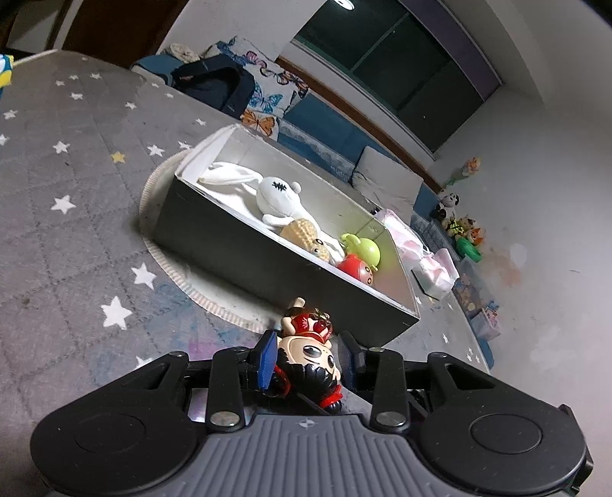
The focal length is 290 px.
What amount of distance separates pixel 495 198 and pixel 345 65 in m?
1.836

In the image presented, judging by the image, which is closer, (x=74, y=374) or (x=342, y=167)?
(x=74, y=374)

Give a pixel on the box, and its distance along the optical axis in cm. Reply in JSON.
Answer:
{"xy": [237, 245], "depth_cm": 22.4}

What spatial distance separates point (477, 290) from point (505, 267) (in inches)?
16.46

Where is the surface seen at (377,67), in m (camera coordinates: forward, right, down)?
(2.173, 0.668, -1.939)

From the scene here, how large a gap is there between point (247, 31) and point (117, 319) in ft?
6.602

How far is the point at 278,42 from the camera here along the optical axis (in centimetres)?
146.2

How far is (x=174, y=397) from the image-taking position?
0.069 metres

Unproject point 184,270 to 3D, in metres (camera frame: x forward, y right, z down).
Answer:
(0.231, -0.107, 0.001)

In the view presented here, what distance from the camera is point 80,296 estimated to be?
0.151 meters

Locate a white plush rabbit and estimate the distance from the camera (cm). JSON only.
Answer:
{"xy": [275, 199], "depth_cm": 32.7}

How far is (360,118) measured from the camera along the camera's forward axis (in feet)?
7.021

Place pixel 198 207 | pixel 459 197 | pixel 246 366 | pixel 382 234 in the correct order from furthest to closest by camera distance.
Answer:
pixel 459 197
pixel 382 234
pixel 198 207
pixel 246 366

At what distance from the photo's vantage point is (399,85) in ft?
7.618

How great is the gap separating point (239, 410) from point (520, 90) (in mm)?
3647

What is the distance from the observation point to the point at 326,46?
1970 mm

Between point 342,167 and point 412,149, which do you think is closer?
point 342,167

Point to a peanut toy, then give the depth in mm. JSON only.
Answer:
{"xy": [306, 237], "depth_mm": 302}

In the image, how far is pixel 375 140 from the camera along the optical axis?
7.065 feet

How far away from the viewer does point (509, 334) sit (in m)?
1.713

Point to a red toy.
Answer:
(358,270)

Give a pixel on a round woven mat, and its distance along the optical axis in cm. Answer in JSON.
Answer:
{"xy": [172, 268], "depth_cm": 22.3}

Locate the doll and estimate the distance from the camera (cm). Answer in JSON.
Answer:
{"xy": [306, 356], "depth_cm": 19.3}
